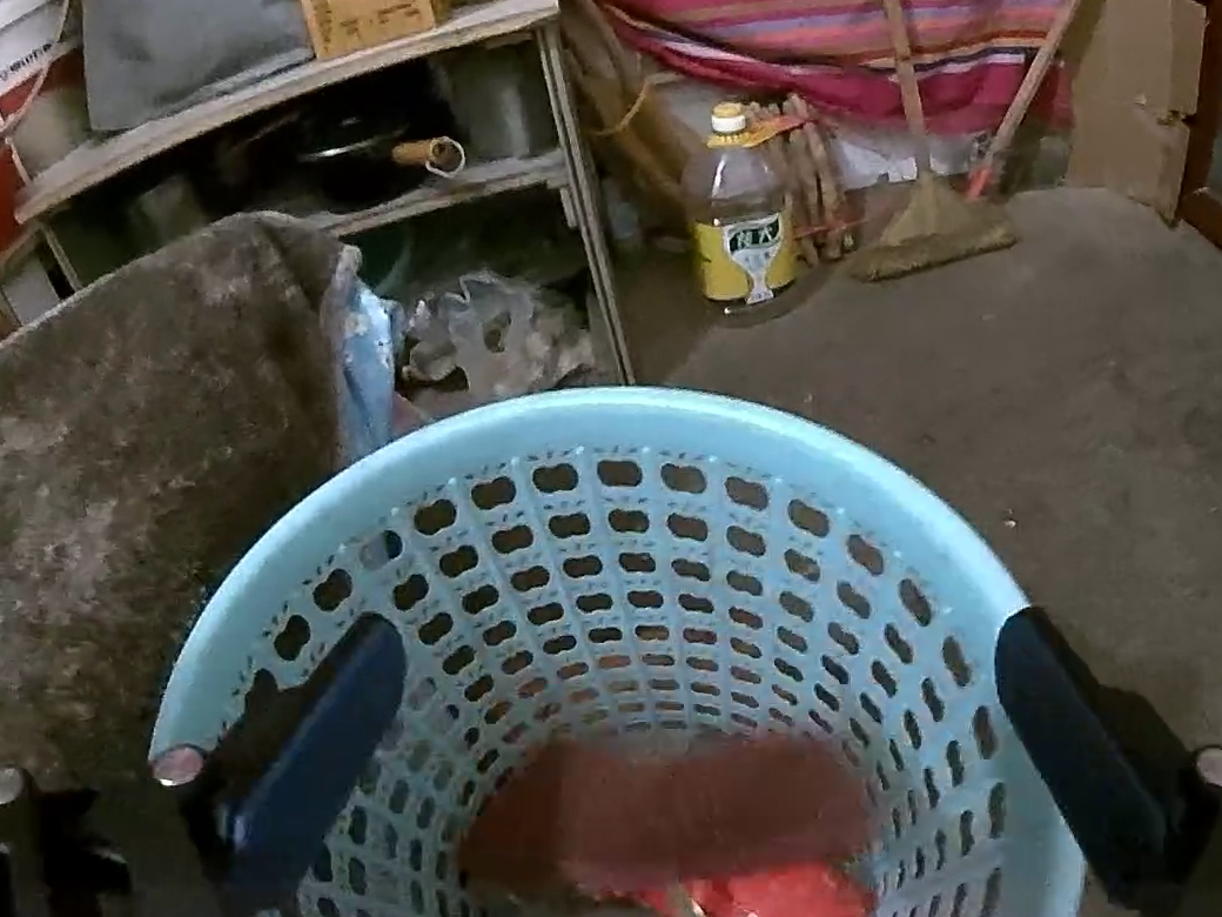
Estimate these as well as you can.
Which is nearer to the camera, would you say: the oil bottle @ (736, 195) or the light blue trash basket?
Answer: the light blue trash basket
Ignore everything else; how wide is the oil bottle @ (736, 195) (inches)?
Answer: 6.0in
